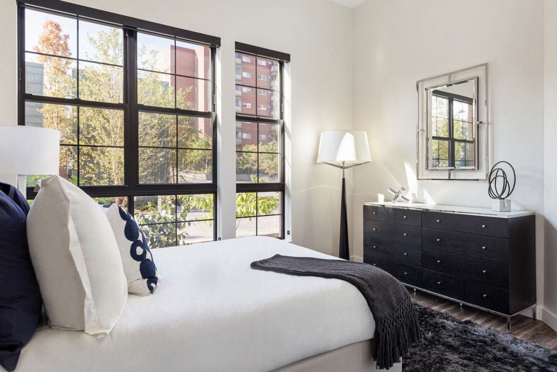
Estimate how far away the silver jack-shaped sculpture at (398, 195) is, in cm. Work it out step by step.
Edge pixels: (388, 187), (409, 202)
Real size: about 27.1 cm
Apparent size = sqrt((409 - 388)^2 + (202 - 187)^2) = 26 px
Focal length: about 340 px
Distance = focal length * real size / apparent size = 340 * 27.1 / 26 = 354.4 cm
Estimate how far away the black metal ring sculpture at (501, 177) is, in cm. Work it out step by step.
Edge pixels: (501, 160), (501, 199)
Real size: about 32.4 cm
Apparent size = 199 - 160 = 39 px
Distance = focal length * real size / apparent size = 340 * 32.4 / 39 = 282.5 cm
